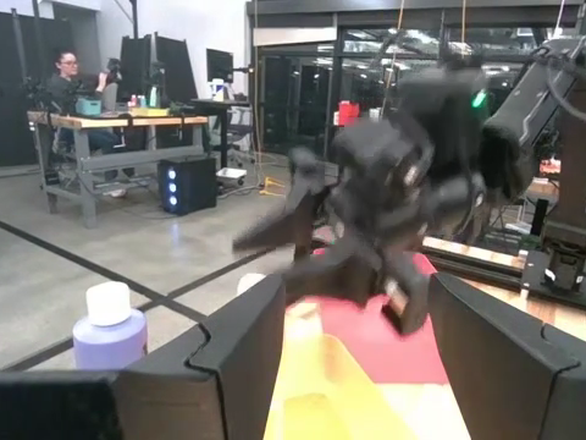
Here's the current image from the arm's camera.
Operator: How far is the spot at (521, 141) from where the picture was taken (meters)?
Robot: approx. 0.343 m
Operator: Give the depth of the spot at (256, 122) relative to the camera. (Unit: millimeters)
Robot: approx. 5494 mm
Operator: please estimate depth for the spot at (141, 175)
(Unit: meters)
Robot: approx. 4.248 m
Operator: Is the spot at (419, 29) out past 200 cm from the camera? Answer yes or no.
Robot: yes
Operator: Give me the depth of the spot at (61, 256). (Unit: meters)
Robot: approx. 2.840 m
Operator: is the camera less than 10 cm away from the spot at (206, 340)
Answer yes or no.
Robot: yes
